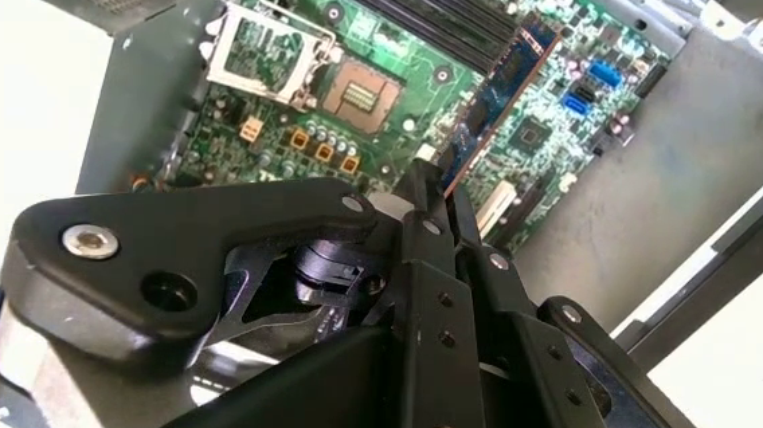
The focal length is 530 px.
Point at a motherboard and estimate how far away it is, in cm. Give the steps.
Pixel: (366, 34)
Edge pixels: (214, 23), (637, 103)
Size in pixels = sqrt((637 - 214)^2 + (103 - 23)^2) = 430 px
Physical size: about 26.1 cm
Depth = focal length * physical size / size in pixels = 530 * 26.1 / 430 = 32.2 cm
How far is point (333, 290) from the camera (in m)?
0.11
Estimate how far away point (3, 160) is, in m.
0.20
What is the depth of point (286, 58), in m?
0.33
